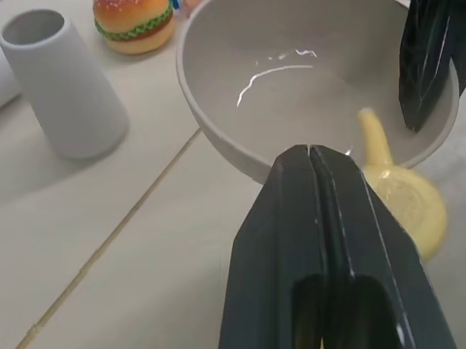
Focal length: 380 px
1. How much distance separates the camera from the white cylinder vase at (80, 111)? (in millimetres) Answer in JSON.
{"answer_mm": 315}
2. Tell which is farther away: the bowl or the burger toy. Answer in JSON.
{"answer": "burger toy"}
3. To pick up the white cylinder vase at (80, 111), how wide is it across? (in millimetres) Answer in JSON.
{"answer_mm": 60}
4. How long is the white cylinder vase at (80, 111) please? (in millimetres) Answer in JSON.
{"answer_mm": 129}
